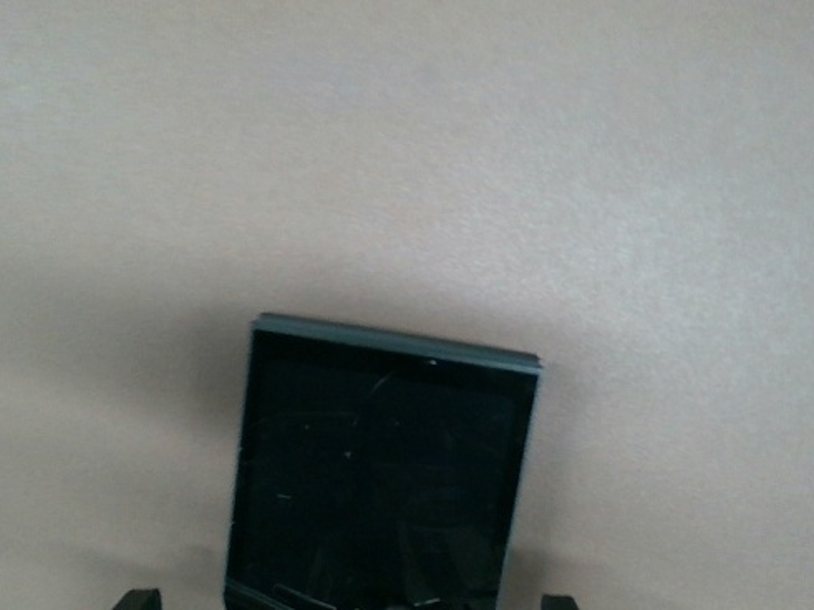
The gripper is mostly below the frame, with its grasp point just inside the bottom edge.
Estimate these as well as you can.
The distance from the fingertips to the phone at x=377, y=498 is 0.029 metres.
